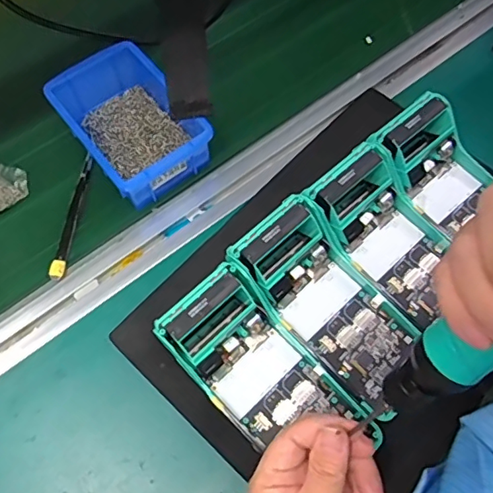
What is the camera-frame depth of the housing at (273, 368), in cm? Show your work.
Edges: (219, 265), (358, 419)
True size across the line of sight ≈ 14.8 cm
Size in pixels = sqrt((358 - 219)^2 + (419 - 265)^2) = 207 px
Focal length ≈ 520 px
Depth = focal length * true size / size in pixels = 520 * 14.8 / 207 = 37.2 cm
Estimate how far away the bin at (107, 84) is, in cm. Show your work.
Edges: (85, 59), (183, 180)
True size across the line of sight ≈ 14.8 cm
Size in pixels = sqrt((183 - 85)^2 + (180 - 59)^2) = 156 px
Depth = focal length * true size / size in pixels = 520 * 14.8 / 156 = 49.3 cm
